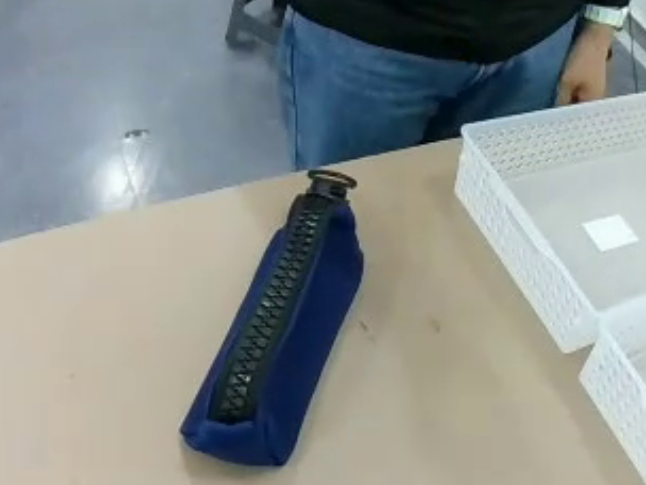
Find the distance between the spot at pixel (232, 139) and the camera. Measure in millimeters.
1972
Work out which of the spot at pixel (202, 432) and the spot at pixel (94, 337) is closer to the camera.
spot at pixel (202, 432)
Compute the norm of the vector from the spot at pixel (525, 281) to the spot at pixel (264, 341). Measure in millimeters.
259
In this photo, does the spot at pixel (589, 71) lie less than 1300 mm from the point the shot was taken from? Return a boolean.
True
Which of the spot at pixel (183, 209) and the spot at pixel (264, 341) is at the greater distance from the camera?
spot at pixel (183, 209)
